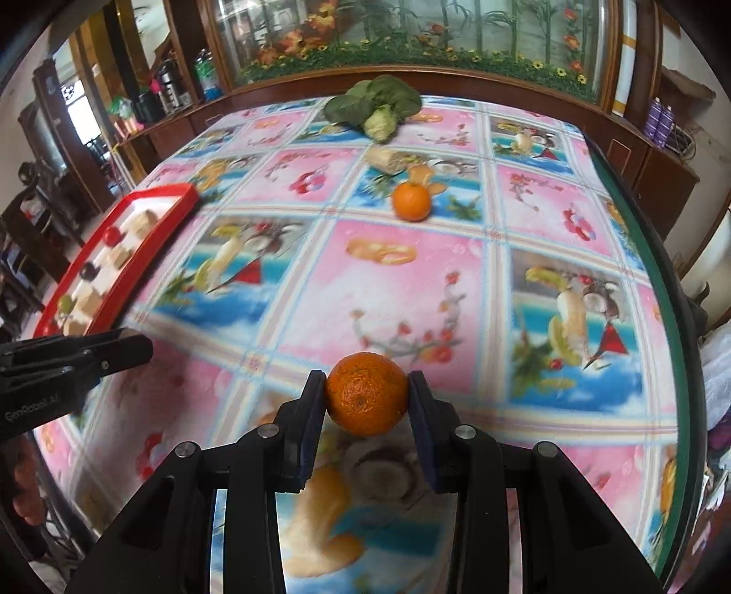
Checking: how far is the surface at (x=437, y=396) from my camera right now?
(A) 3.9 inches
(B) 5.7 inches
(B)

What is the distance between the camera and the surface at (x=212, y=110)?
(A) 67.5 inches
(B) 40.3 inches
(B)

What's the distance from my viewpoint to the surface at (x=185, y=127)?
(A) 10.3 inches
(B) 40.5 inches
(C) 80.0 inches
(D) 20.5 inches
(B)

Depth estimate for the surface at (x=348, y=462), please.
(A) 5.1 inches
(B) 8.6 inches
(A)

